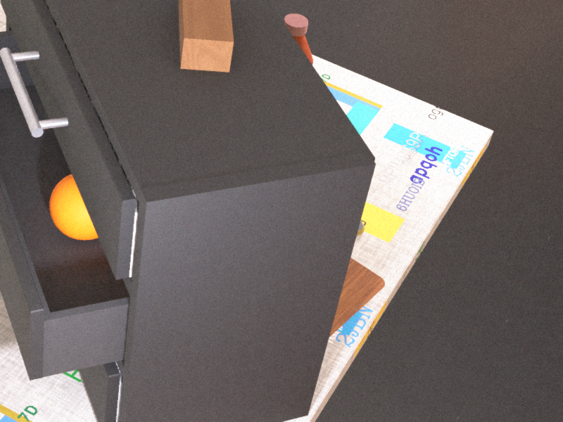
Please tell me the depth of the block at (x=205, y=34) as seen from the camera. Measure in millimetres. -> ~1054 mm
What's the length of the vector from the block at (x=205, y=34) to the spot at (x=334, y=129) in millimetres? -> ~143 mm
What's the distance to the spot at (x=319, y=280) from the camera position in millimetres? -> ~1092 mm
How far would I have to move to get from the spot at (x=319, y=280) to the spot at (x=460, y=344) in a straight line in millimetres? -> ~1377 mm
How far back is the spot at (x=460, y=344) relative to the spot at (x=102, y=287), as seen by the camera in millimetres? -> ~1255 mm
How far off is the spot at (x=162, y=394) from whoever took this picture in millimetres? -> ~1118 mm
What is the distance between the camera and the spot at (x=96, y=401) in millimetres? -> ~1170 mm
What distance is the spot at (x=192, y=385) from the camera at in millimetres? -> ~1126 mm
